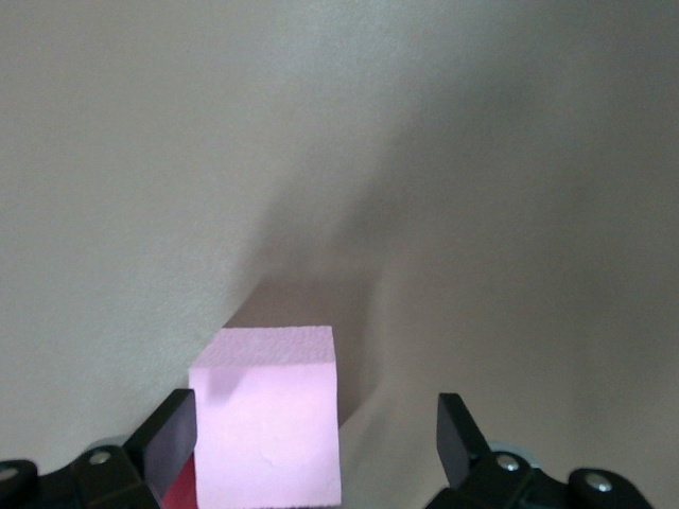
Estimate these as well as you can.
Input: To center the pale pink block @ (262, 382) on the gripper's axis, what sideways and vertical motion is required?
A) right 2.2 centimeters, then up 1.2 centimeters
B) left 2.2 centimeters, then up 1.2 centimeters
Output: B)
